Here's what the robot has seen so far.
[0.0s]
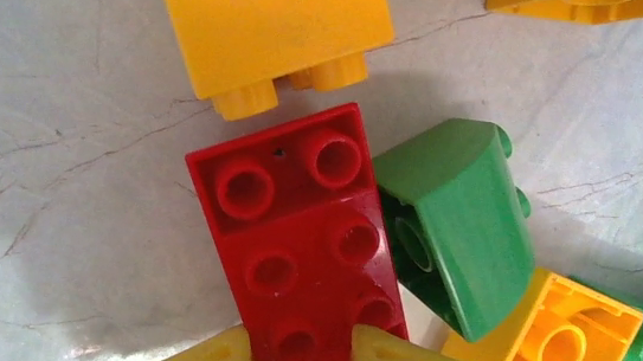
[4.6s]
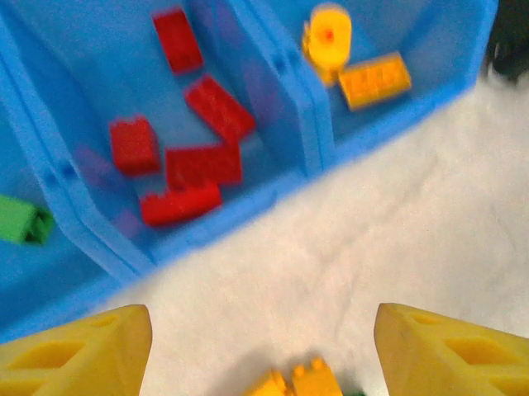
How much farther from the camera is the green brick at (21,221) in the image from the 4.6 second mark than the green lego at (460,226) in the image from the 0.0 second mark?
6.7 inches.
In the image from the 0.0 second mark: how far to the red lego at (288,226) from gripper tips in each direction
Left by 0.1 inches; up by 1.2 inches; forward by 0.1 inches.
